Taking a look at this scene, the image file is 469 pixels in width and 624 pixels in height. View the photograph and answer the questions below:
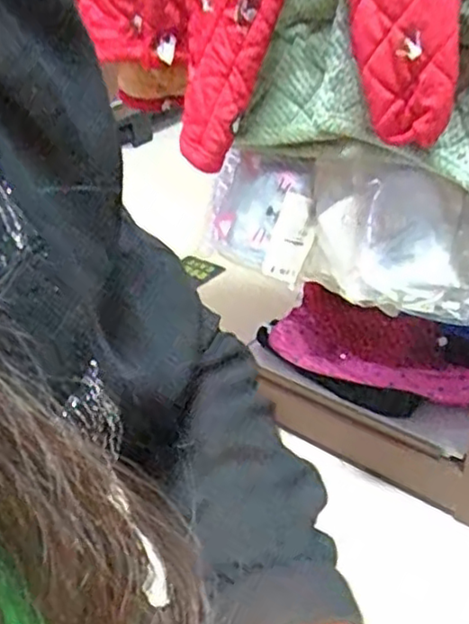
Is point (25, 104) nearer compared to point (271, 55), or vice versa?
point (25, 104)

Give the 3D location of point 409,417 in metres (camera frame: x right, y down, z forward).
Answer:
(0.274, 0.167, 1.051)

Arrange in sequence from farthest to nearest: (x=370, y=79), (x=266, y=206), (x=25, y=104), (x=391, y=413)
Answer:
(x=391, y=413) → (x=266, y=206) → (x=370, y=79) → (x=25, y=104)

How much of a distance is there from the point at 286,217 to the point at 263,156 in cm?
8.2

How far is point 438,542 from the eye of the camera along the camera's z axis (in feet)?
3.448

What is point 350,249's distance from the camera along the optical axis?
841 mm

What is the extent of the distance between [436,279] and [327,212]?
0.179 m

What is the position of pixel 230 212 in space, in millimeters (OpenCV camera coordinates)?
(-6, -131, 921)

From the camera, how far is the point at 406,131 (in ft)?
2.197

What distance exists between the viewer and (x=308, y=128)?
2.722 feet

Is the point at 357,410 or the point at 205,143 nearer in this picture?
the point at 205,143

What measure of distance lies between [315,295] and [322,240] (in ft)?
1.168

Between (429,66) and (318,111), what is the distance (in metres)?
0.209

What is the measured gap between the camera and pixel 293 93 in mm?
821

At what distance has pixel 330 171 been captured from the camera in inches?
33.83

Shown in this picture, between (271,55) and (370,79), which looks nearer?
(370,79)

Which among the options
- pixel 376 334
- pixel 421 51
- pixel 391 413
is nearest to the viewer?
pixel 421 51

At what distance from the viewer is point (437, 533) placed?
1.054 meters

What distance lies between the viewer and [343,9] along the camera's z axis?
72.5 centimetres

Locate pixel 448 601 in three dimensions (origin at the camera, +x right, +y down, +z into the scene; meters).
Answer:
(0.345, 0.464, 1.039)

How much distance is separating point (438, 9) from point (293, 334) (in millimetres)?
646

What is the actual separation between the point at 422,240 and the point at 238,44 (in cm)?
28.6

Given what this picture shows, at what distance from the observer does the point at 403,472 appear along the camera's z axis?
1073mm
